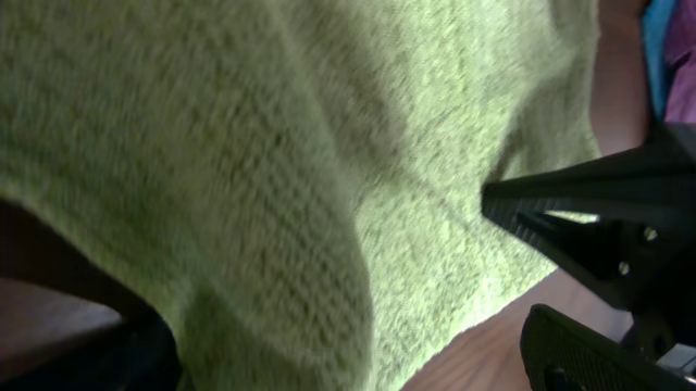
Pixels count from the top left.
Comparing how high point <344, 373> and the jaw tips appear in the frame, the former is lower.
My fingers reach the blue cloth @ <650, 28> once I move 241 mm to the right, 70 mm up and 241 mm forward.
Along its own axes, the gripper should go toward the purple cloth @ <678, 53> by 280 mm to the right and 50 mm up.
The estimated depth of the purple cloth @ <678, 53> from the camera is 299 mm.
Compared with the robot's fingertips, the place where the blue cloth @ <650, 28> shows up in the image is higher.
